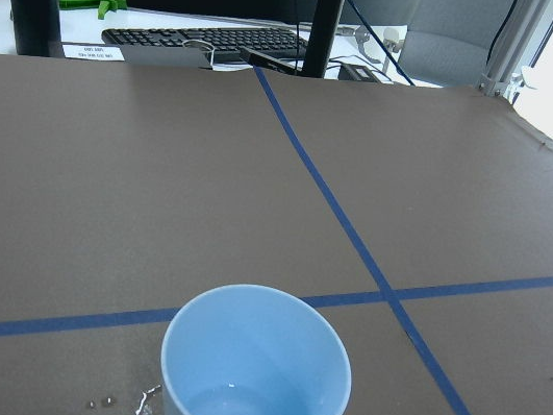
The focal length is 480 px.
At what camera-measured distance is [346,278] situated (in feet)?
1.18

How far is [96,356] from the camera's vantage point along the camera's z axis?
26.4 cm

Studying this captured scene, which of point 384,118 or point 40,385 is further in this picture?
point 384,118

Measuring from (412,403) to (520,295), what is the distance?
0.16 m

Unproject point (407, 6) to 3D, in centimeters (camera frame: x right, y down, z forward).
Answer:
(23.2, -35.6, 87.3)

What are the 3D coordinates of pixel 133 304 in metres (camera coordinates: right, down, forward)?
(-0.090, 0.062, 0.299)

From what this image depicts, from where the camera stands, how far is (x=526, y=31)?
0.70 metres

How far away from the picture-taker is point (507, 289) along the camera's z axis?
0.39 m

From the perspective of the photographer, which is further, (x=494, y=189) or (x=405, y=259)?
(x=494, y=189)

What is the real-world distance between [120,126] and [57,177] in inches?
4.04

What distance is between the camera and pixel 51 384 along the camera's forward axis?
245 mm

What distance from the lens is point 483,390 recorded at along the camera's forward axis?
0.31m

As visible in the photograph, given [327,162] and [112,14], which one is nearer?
[327,162]

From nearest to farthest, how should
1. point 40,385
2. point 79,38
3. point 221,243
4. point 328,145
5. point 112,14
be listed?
point 40,385 < point 221,243 < point 328,145 < point 79,38 < point 112,14

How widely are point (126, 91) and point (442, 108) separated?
16.68 inches

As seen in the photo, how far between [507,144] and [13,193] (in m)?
0.57

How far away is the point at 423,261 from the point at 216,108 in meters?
0.28

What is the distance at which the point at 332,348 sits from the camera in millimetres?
206

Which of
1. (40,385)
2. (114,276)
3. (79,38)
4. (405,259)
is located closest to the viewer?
(40,385)

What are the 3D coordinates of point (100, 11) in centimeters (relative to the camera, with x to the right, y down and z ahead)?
(-36.1, -40.0, 98.0)

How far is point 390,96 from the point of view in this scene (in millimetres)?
676

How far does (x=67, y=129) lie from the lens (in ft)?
1.45

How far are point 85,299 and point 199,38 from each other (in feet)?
2.46
